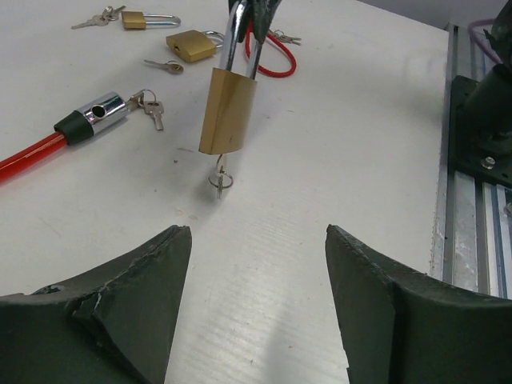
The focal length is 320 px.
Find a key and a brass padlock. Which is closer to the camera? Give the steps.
Key: pixel (154, 108), depth ~ 30.8 cm
Brass padlock: pixel (134, 20), depth ~ 38.7 cm
Compare the depths: 30.8 < 38.7
Closer to the camera: key
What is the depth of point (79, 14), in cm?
39.7
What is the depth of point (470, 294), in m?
0.073
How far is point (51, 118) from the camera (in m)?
0.285
